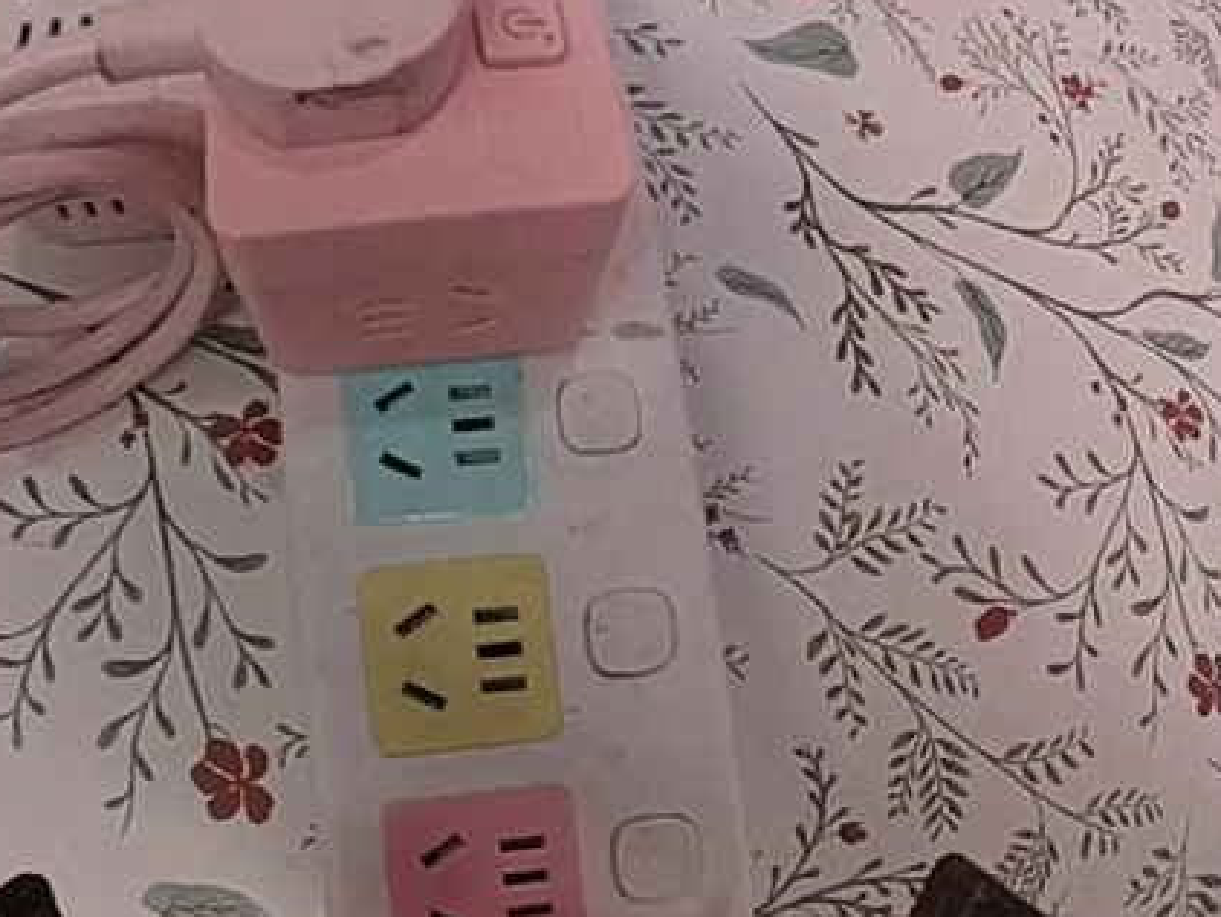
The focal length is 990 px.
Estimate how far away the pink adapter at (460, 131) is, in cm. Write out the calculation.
True span: about 5.8 cm
Opposite edges: (209, 156), (627, 116)
Span in the image = sqrt((627 - 209)^2 + (156 - 116)^2) = 420 px
Depth = focal length * true span / span in the image = 990 * 5.8 / 420 = 13.7 cm
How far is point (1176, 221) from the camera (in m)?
0.249
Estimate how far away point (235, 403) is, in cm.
21.2
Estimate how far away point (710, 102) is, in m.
0.242
